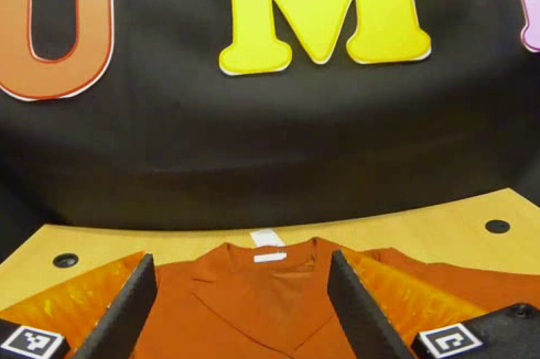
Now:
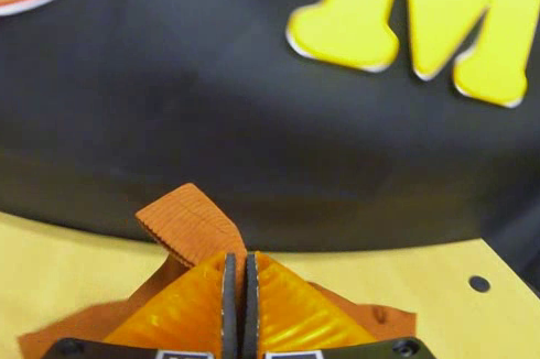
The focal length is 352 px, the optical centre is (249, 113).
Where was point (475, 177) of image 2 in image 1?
[429, 124]
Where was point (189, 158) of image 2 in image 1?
[197, 156]
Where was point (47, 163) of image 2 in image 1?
[117, 180]
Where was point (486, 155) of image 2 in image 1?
[425, 103]
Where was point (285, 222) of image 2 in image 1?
[284, 193]
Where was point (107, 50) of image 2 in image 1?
[130, 104]
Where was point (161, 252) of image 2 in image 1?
[210, 235]
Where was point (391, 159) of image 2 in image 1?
[335, 126]
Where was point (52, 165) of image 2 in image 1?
[120, 181]
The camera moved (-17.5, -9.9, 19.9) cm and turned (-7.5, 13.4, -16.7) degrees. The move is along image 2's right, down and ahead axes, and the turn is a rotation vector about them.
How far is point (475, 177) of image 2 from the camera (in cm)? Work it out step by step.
Same point in image 1: (429, 124)
Lens distortion: too large to triangulate
Estimated depth: about 46.9 cm
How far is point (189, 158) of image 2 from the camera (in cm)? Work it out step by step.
Same point in image 1: (197, 156)
Lens distortion: too large to triangulate
Estimated depth: about 38.6 cm
